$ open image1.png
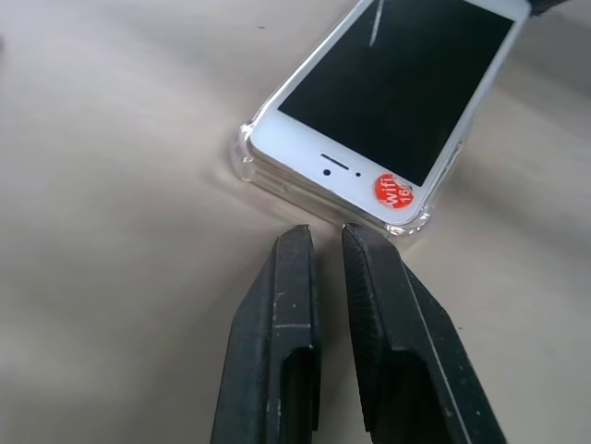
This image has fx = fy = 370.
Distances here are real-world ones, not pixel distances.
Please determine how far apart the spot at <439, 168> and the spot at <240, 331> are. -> 0.078 m
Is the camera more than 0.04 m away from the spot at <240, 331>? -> yep
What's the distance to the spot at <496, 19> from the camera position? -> 0.142 m
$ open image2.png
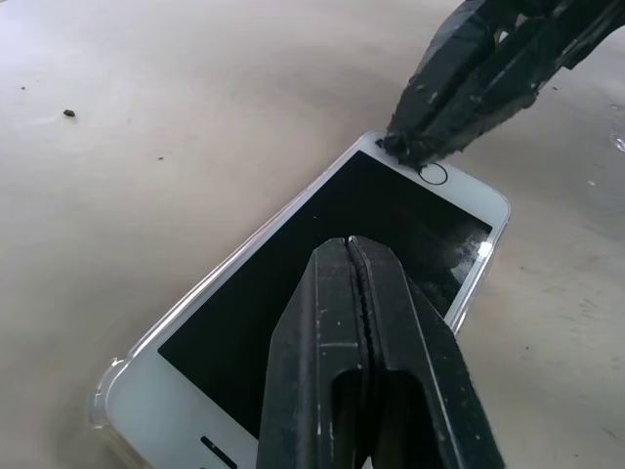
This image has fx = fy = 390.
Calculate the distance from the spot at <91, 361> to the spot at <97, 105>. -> 0.089 m
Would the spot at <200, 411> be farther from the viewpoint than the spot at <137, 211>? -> nope
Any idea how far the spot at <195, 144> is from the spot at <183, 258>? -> 0.044 m
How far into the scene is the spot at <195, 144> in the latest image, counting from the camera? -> 0.129 m
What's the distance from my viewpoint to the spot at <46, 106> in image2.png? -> 0.128 m
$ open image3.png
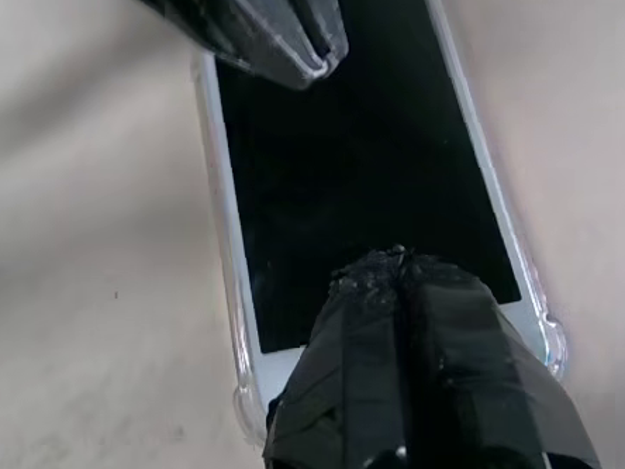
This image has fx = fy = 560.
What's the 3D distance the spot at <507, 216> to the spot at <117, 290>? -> 0.082 m
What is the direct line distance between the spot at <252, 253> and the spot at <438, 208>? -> 0.039 m
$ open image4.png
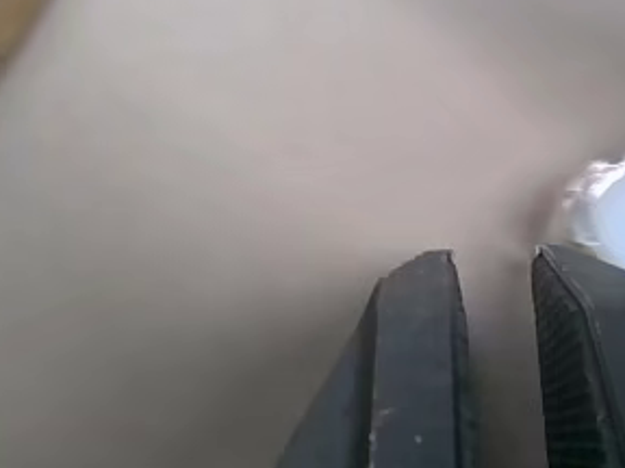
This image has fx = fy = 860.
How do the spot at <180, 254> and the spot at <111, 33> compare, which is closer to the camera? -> the spot at <180, 254>
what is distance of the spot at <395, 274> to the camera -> 0.089 m
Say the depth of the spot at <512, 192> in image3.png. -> 0.116 m
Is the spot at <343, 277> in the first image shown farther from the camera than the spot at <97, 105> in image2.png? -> nope
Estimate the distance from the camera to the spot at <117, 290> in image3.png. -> 0.117 m
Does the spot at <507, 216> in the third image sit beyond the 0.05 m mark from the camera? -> yep
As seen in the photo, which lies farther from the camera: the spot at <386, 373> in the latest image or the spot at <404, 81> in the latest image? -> the spot at <404, 81> in the latest image
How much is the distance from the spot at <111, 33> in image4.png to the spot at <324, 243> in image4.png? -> 0.047 m
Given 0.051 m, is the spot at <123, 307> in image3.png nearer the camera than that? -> nope
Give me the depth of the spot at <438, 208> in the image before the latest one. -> 0.114 m
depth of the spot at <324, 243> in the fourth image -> 0.110 m
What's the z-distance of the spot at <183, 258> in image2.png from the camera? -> 0.104 m
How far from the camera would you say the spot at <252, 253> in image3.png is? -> 0.110 m
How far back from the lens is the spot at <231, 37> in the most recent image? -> 0.129 m
